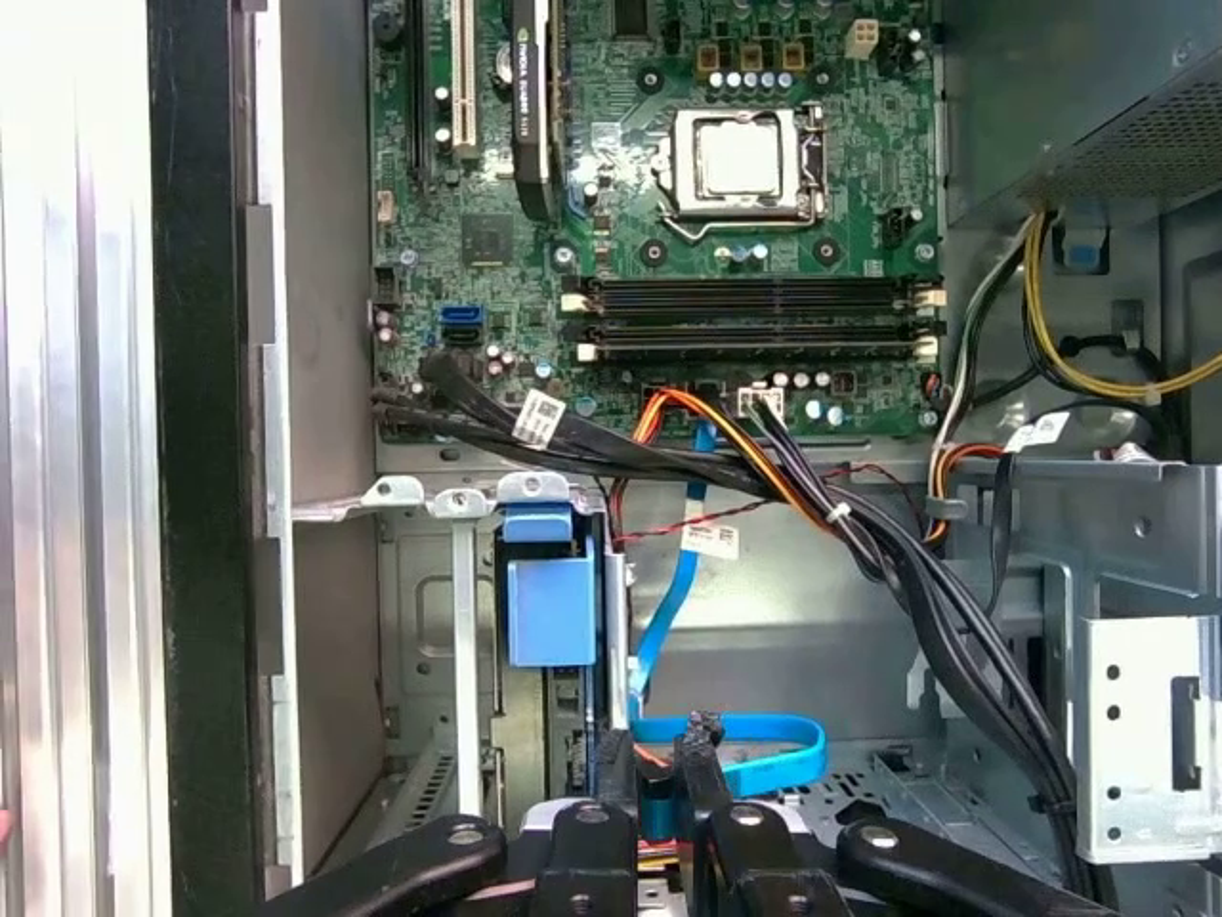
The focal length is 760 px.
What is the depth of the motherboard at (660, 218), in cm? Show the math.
True size ≈ 24.2 cm
Endpoints: (373, 218), (936, 218)
Size in the image = 936 - 373 = 563 px
Distance = focal length × true size / size in the image = 760 × 24.2 / 563 = 32.7 cm
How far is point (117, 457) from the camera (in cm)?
33.9
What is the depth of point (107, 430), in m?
0.339
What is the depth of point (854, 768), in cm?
33.5
